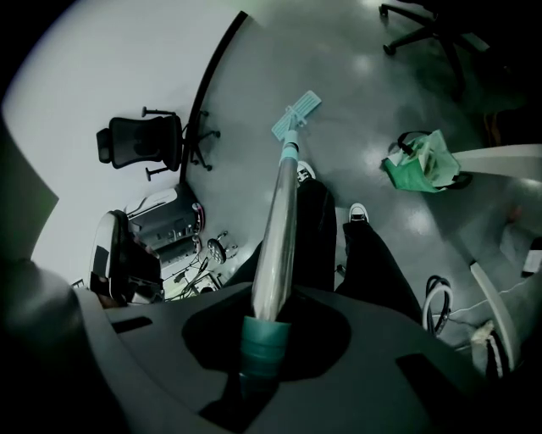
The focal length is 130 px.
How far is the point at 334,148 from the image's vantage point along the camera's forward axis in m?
0.62

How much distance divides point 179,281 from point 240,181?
2.93m

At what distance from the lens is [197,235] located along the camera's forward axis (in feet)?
7.33

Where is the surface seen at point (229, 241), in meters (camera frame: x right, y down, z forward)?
(-0.524, 0.303, 1.583)

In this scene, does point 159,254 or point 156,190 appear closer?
point 156,190

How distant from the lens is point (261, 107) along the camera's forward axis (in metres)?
0.78

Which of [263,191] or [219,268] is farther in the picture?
[219,268]

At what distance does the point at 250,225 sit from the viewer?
4.080 feet

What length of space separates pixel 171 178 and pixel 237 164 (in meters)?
1.43

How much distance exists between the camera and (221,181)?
131.3 cm

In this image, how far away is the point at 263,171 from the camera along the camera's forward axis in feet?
3.11

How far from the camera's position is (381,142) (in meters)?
0.47

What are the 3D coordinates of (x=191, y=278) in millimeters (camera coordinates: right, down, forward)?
(-1803, 1391, 2490)

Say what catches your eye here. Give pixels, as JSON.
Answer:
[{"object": "handle", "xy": [279, 228]}]

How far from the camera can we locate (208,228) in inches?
73.88

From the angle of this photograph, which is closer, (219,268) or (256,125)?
(256,125)

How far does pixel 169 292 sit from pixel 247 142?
12.088 feet

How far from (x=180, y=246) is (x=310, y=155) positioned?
2581 mm
